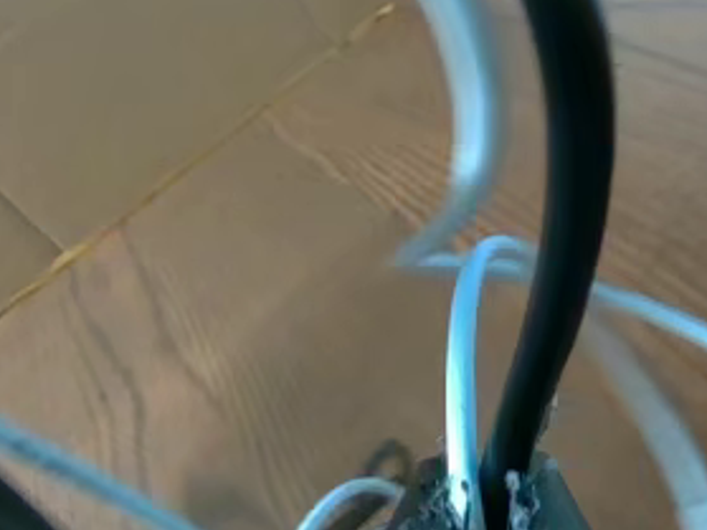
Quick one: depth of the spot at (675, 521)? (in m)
0.331m.
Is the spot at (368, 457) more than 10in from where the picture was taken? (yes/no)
Yes.
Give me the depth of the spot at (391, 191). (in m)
0.663m.
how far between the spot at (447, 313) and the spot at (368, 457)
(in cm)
10.3cm.
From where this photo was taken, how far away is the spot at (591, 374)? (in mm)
412mm.
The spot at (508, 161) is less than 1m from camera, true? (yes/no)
Yes.
